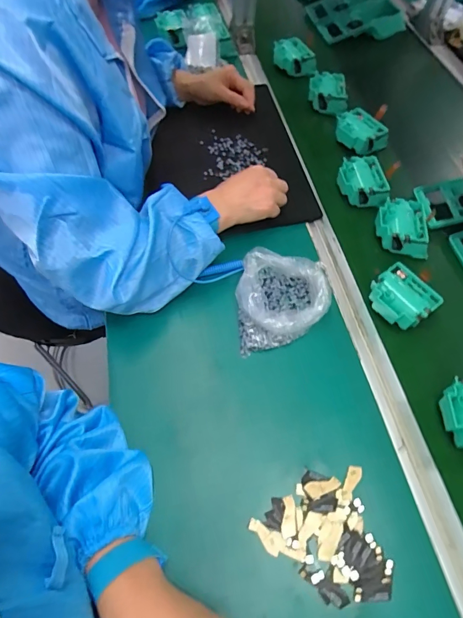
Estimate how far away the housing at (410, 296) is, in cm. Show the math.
Edges: (377, 276), (427, 317)
Physical size ≈ 8.3 cm
Size in the image = √((427 − 377)² + (317 − 276)²) = 65 px
Focal length ≈ 380 px
Distance from the camera = focal length × physical size / size in the image = 380 × 8.3 / 65 = 48.5 cm
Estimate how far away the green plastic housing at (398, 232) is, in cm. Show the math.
Edges: (402, 198), (402, 254)
Physical size ≈ 8.3 cm
Size in the image = 254 − 198 = 56 px
Distance from the camera = focal length × physical size / size in the image = 380 × 8.3 / 56 = 56.3 cm
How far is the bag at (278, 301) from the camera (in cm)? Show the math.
Edges: (263, 247), (263, 350)
Physical size ≈ 13.0 cm
Size in the image = 350 − 247 = 103 px
Distance from the camera = focal length × physical size / size in the image = 380 × 13.0 / 103 = 48.0 cm
